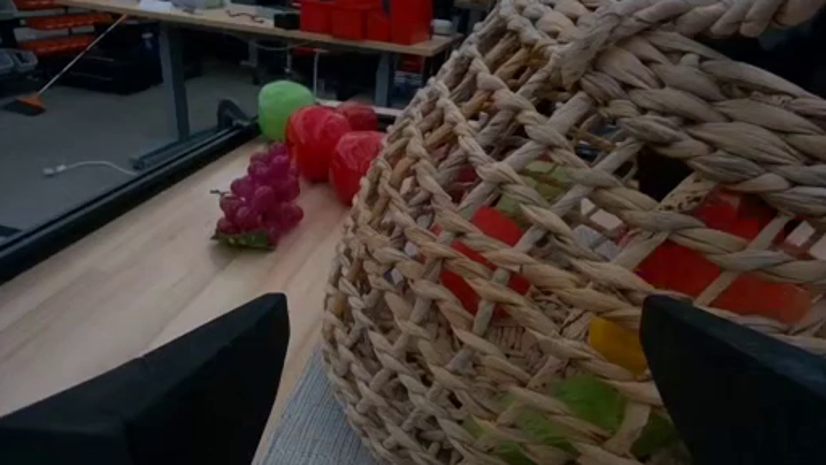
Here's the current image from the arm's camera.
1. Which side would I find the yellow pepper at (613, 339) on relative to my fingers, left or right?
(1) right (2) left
(1)
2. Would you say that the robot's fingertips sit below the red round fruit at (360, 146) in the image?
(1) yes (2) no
(1)
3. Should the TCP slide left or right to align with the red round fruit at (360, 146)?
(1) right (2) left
(2)
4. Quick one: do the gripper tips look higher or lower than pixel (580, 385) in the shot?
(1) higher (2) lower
(1)
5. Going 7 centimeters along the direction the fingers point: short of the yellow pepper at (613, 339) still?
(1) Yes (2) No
(2)
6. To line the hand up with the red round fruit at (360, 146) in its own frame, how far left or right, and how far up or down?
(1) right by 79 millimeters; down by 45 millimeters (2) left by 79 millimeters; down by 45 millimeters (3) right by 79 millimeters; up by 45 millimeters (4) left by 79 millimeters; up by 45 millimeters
(2)
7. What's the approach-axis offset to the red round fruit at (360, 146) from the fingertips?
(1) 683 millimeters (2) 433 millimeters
(2)
